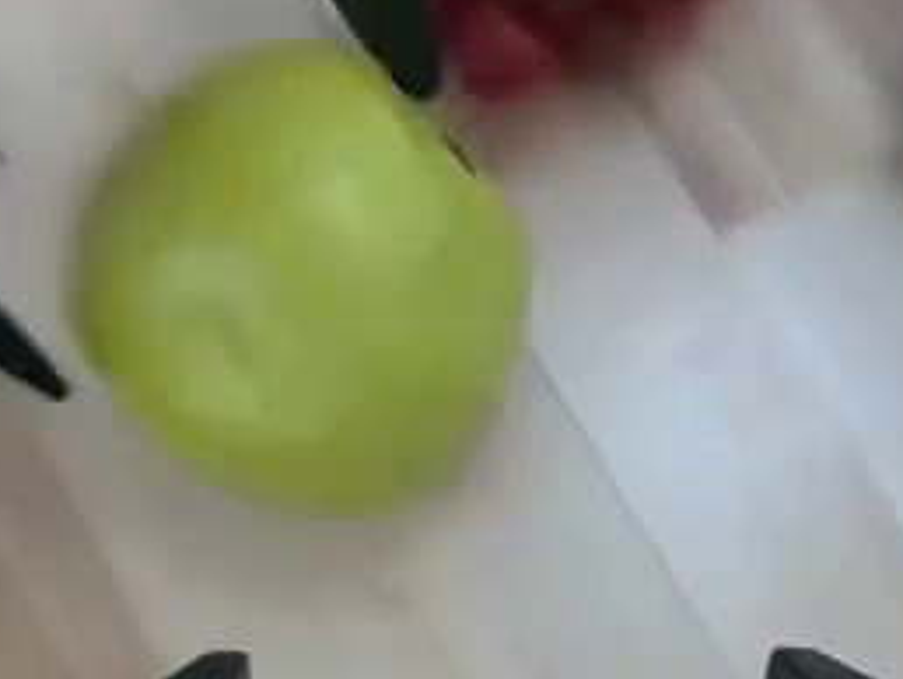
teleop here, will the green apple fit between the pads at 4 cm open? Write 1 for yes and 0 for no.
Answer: 0
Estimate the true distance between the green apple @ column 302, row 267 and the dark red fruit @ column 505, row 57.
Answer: roughly 7.6 cm
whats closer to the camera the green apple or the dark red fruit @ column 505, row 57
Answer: That's the green apple.
